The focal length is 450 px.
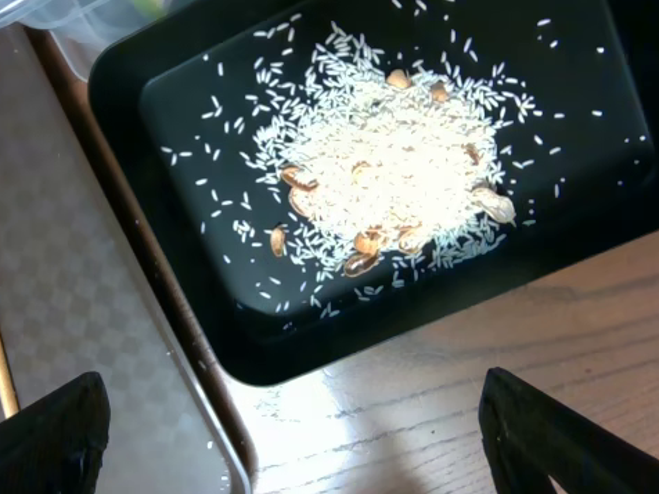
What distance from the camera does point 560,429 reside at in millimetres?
70

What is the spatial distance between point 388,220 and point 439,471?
0.167 meters

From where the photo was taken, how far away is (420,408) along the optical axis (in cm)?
28.7

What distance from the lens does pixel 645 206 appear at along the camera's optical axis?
0.258 meters

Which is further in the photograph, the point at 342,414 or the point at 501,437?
the point at 342,414

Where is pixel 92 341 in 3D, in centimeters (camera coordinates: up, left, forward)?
(-5.9, 14.8, 26.5)

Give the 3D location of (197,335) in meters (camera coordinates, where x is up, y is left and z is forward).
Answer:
(-0.054, 0.082, 0.270)

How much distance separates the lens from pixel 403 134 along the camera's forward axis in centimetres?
24.9

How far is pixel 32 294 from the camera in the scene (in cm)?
25.8

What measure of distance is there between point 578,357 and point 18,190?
0.349 meters

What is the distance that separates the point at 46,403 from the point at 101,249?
0.664 ft

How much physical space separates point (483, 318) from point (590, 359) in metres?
0.070

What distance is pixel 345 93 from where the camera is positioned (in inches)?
9.67

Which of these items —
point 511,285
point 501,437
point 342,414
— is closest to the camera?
point 501,437

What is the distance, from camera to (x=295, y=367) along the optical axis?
0.804ft

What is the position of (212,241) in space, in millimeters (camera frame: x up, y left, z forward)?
(3, 69, 258)

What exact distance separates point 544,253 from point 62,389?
24.1 centimetres

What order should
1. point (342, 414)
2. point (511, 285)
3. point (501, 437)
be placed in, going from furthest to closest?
point (342, 414), point (511, 285), point (501, 437)

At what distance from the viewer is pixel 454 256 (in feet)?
0.873

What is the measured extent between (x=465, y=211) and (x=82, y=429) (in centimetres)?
22.3

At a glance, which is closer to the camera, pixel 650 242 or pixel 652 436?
pixel 650 242

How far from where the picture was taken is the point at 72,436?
0.079m

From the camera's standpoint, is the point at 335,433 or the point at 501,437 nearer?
the point at 501,437
